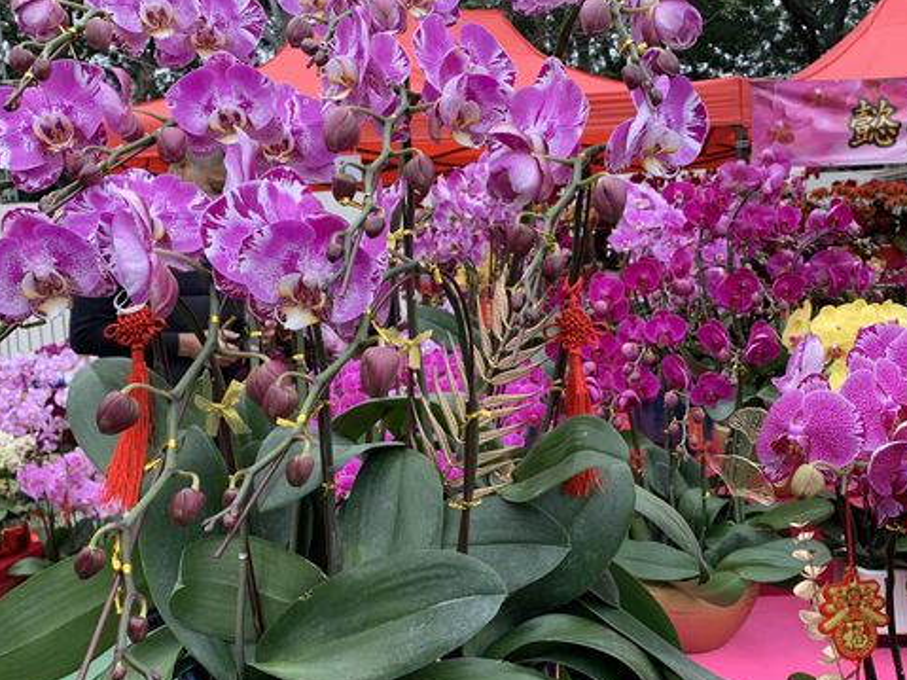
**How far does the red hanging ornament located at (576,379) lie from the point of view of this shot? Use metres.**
1.23 m.

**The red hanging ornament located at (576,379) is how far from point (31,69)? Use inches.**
19 in

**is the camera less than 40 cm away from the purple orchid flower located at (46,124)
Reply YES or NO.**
NO.

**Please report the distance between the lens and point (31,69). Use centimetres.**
Roughly 99 cm from the viewpoint.

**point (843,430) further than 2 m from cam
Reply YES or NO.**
NO.

